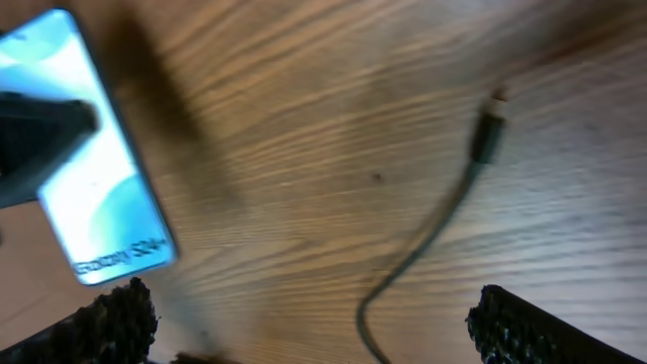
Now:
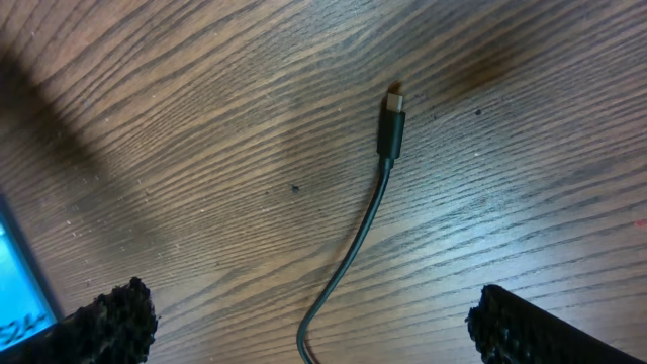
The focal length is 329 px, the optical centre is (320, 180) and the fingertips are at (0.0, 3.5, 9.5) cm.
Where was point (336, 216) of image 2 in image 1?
[414, 209]
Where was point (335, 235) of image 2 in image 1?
[409, 226]
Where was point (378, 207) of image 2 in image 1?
[458, 208]
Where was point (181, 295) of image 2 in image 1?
[254, 255]
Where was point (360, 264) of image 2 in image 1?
[430, 257]
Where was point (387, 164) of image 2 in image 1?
[476, 168]
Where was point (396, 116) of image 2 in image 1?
[493, 123]
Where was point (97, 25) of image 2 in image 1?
[214, 7]
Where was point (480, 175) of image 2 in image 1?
[580, 192]
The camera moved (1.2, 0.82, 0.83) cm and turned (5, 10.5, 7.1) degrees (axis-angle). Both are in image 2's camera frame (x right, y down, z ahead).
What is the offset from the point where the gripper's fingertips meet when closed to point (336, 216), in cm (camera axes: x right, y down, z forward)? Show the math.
Same point in image 1: (414, 209)
Lens distortion: small
With the camera's turn undone = (414, 209) rotated by (-5, -10.5, -7.1) degrees = (357, 229)
Parallax in x = 357 - 336 = 21 px
Pixels from centre = 357 - 320 = 37 px
Depth = (focal length × move right - pixels from centre × move ahead) / parallax = (329 × 1.2 - 37 × 0.83) / 21 = (394.8 - 30.71) / 21 = 364.09 / 21 = 17.3 cm
Right of the camera = (x - centre x) × depth / focal length = (336 - 320) × 17.3 / 329 = 0.8 cm
Down from the camera = (y - centre y) × depth / focal length = (216 - 180) × 17.3 / 329 = 1.9 cm
From the fingertips = (right, down, depth) - fingertips = (0.8, 1.9, 17.3) - (0.0, 3.5, 9.5) = (0.8, -1.6, 7.8) cm
If I closed now, would that point be between the fingertips? no
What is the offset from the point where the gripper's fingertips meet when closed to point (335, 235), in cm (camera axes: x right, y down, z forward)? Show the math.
Same point in image 1: (409, 226)
Lens distortion: small, but the parallax is too slight for a reliable depth
Depth ≈ 18.6 cm
Right of the camera = (x - centre x) × depth / focal length = (335 - 320) × 18.6 / 329 = 0.8 cm
Down from the camera = (y - centre y) × depth / focal length = (235 - 180) × 18.6 / 329 = 3.1 cm
From the fingertips = (right, down, depth) - fingertips = (0.8, 3.1, 18.6) - (0.0, 3.5, 9.5) = (0.8, -0.4, 9.1) cm
If I closed now, would that point be between the fingertips? no
